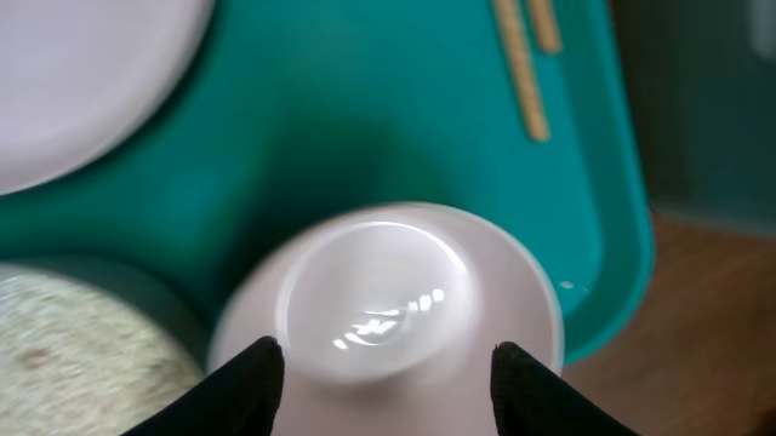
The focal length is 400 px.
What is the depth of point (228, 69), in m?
0.15
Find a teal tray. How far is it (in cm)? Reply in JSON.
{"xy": [337, 110], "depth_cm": 15.9}
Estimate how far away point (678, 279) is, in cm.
21.0
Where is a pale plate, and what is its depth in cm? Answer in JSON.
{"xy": [95, 53], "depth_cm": 13.6}
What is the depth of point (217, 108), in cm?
15.1
